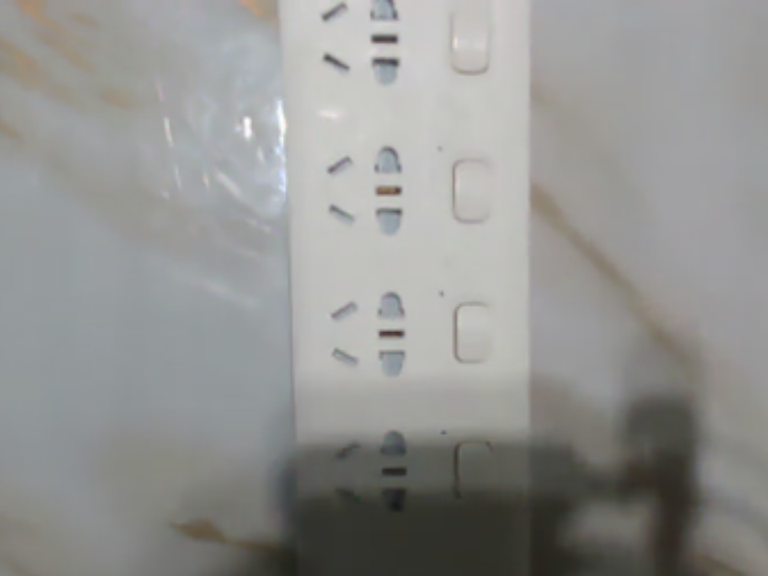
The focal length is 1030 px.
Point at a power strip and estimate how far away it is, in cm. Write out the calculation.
Position in the image: (403, 67)
Edge pixels: (293, 313), (526, 313)
Size in the image = 526 - 293 = 233 px
Real size ~ 7.2 cm
Depth = focal length * real size / size in the image = 1030 * 7.2 / 233 = 31.8 cm
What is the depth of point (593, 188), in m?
0.344
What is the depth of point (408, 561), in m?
0.324
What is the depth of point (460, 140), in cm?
30.8
